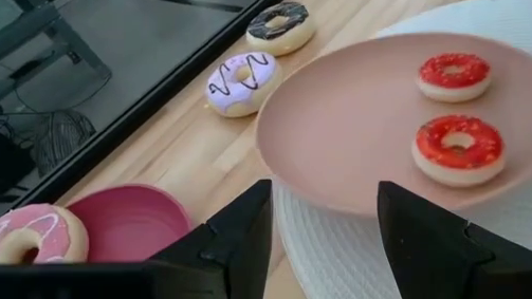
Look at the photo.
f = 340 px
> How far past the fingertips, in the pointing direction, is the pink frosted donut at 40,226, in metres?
0.128m
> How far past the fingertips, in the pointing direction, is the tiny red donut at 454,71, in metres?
0.151m
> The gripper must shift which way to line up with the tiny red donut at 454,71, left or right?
right
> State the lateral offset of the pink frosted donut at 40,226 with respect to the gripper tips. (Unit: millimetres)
210mm left
